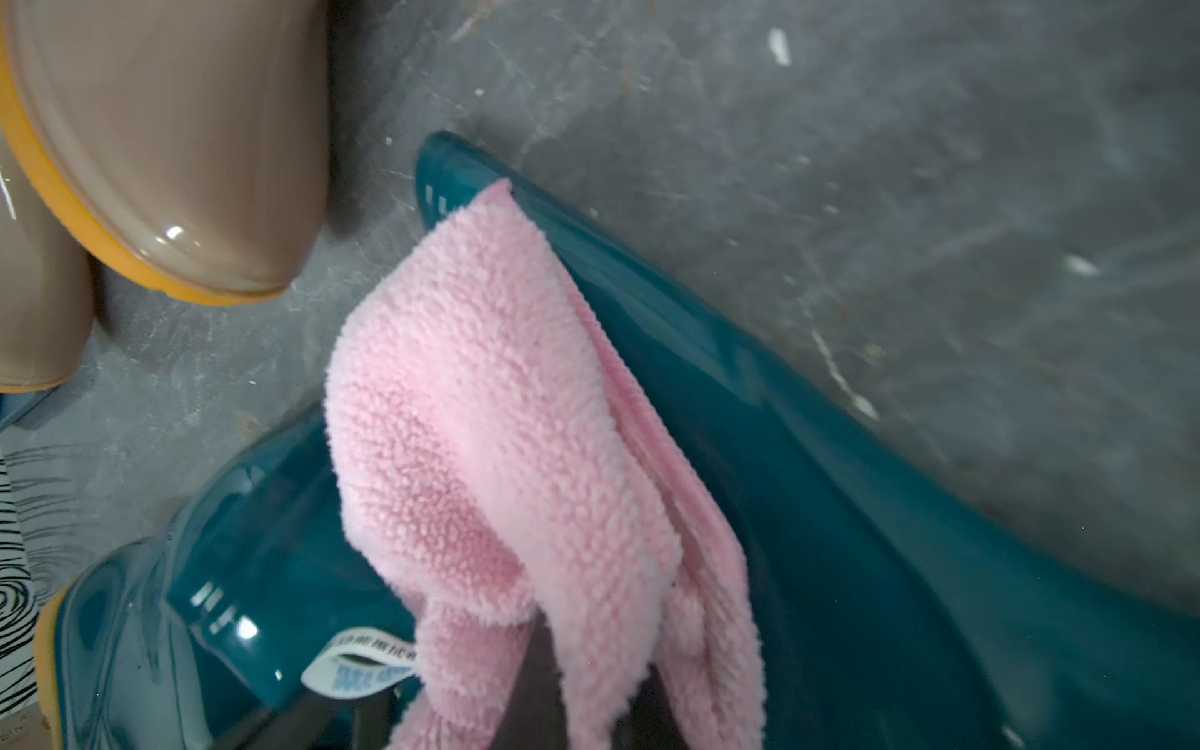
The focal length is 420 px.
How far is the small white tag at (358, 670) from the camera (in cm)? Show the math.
Actual span ≈ 1.9 cm
Opposite edges: (347, 629), (366, 695)
Span in the image = √((366 − 347)² + (695 − 629)²) = 69 px
Distance from the camera = focal length × actual span ÷ span in the image = 420 × 1.9 ÷ 69 = 11.6 cm
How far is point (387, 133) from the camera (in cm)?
17.0
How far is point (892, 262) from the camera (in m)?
0.103
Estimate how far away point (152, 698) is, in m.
0.208
